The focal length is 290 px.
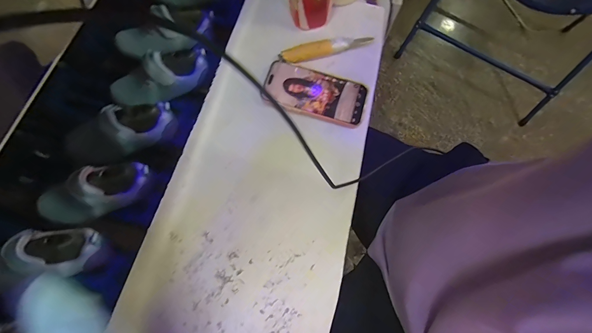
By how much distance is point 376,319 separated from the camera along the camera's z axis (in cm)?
44.4

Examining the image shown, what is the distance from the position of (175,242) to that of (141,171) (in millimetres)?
125

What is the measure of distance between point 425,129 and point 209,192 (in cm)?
127.9

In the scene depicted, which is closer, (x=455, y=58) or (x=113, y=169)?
(x=113, y=169)

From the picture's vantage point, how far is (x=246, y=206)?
0.41 metres

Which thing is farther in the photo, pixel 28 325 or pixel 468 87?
pixel 468 87

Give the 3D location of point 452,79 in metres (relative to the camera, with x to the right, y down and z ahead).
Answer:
(0.865, -0.477, 1.593)

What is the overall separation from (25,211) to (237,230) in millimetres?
373

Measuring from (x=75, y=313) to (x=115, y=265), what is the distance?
225mm

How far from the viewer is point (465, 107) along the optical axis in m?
1.52

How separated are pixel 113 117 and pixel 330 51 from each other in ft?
1.18

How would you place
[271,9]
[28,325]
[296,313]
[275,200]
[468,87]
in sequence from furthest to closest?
[468,87]
[271,9]
[275,200]
[296,313]
[28,325]

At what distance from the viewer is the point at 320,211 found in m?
0.41

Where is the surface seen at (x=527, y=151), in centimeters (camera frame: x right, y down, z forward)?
(113.6, -7.3, 141.7)

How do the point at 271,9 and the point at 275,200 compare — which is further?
the point at 271,9

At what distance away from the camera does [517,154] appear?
1.41m

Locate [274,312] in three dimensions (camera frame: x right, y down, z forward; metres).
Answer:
(-0.027, 0.186, 0.370)

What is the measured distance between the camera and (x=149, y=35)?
52.8 centimetres

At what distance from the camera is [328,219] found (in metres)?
0.41

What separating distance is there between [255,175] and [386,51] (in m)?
1.41

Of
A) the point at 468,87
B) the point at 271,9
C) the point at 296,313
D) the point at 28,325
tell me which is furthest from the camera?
the point at 468,87

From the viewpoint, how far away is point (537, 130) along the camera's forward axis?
5.035ft

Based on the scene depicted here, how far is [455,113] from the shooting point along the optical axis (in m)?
1.49
